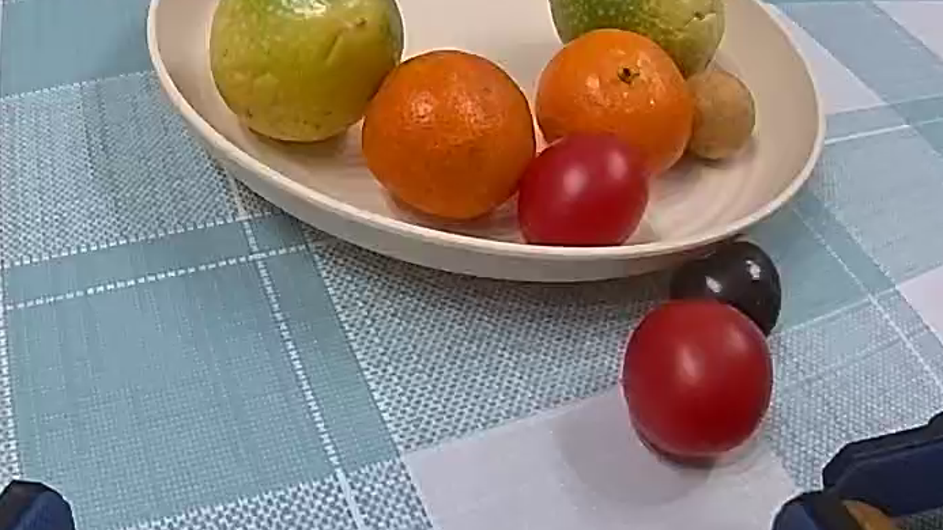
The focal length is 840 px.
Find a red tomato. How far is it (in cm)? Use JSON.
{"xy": [697, 356], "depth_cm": 15.3}
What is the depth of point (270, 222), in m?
0.20
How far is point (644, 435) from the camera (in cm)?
17.0
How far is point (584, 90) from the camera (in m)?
0.20
